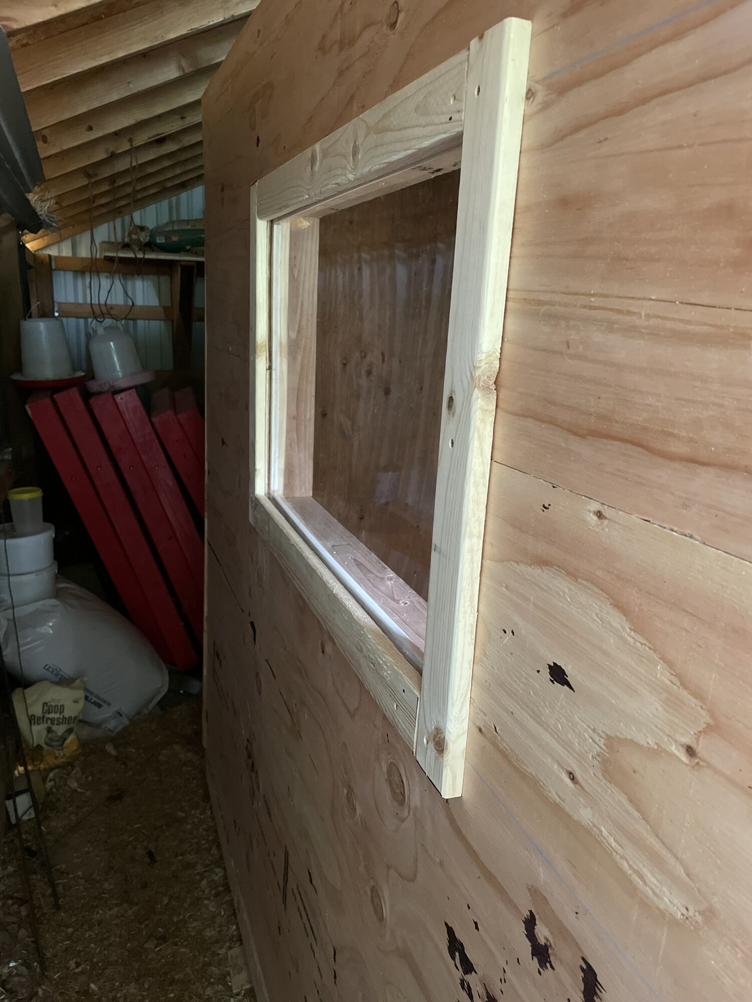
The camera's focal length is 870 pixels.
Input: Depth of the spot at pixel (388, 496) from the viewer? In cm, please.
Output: 163.4 cm
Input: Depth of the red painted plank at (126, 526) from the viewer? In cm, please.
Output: 273.8 cm
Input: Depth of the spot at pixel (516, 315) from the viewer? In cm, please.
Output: 86.0 cm
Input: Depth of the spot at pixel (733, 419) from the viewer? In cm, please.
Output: 72.5 cm
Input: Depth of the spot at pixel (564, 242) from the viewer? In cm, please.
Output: 81.6 cm
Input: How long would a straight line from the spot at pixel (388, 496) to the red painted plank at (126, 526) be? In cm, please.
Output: 136.8 cm
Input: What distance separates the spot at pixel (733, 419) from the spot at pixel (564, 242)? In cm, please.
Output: 23.1 cm
